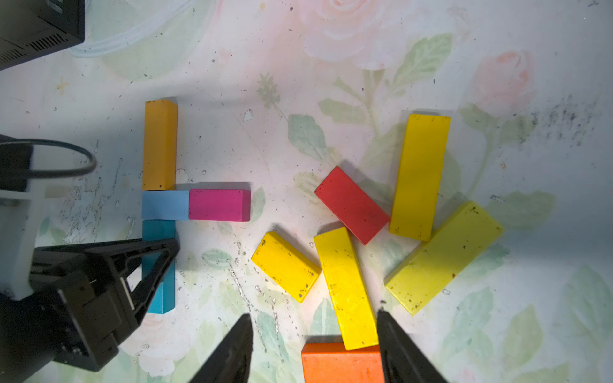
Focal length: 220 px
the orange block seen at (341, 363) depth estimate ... 7.0 inches
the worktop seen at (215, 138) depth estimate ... 9.1 inches
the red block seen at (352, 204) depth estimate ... 7.0 inches
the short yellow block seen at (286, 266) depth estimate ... 7.5 inches
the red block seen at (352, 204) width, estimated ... 1.2 inches
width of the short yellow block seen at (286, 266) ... 1.3 inches
